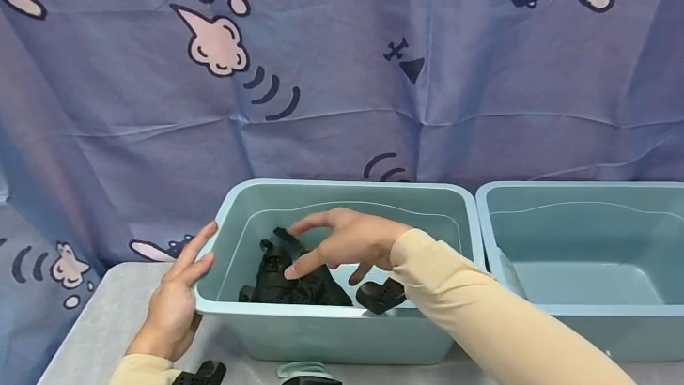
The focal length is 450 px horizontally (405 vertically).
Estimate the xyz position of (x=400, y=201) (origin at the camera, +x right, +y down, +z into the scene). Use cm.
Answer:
(8.2, 1.3, 61.9)

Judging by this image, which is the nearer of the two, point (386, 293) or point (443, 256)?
point (443, 256)

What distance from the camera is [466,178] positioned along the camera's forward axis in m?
0.637

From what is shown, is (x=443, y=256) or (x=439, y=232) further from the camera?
(x=439, y=232)

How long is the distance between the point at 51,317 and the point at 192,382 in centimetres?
32.0

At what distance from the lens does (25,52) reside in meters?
0.568

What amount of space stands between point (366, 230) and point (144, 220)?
0.444 meters

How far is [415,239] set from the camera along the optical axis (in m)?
0.375

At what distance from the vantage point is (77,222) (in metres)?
0.726

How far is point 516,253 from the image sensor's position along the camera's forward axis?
2.441 feet

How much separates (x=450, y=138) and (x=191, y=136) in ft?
1.137

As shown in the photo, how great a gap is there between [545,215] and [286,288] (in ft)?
1.375

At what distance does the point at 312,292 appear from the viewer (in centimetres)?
58.0

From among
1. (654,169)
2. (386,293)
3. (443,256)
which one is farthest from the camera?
(654,169)

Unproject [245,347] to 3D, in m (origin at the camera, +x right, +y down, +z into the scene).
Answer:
(-0.127, 0.230, 0.607)

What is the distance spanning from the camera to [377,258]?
411mm

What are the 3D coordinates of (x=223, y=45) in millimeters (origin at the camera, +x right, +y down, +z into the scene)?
(-133, -186, 554)

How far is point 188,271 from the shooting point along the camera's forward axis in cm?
48.9

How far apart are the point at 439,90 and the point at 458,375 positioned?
39.1 centimetres

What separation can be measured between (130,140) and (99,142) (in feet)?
0.135

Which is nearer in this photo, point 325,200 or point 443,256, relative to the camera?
point 443,256

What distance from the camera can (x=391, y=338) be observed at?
56.2cm

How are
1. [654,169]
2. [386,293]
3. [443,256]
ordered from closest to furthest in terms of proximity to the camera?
[443,256]
[386,293]
[654,169]
